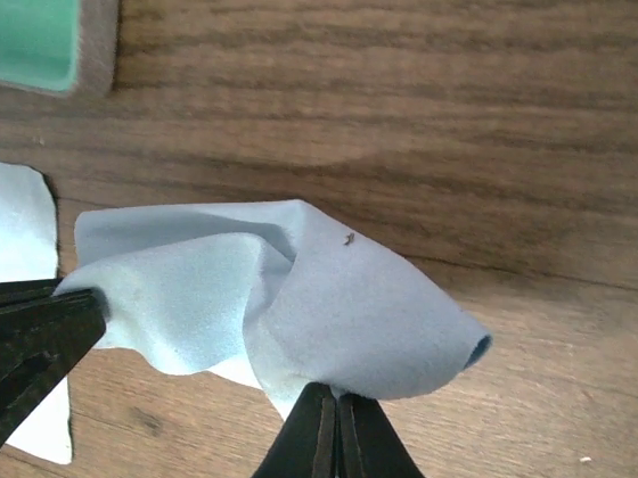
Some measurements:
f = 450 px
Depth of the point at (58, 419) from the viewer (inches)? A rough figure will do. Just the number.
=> 8
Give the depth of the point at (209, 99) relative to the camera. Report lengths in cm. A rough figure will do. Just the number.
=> 14
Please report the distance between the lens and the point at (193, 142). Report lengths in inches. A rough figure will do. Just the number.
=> 6
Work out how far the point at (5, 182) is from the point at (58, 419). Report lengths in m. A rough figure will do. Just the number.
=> 0.11
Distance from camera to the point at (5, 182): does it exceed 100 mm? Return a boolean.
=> true
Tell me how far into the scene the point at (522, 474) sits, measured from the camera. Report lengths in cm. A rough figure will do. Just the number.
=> 14
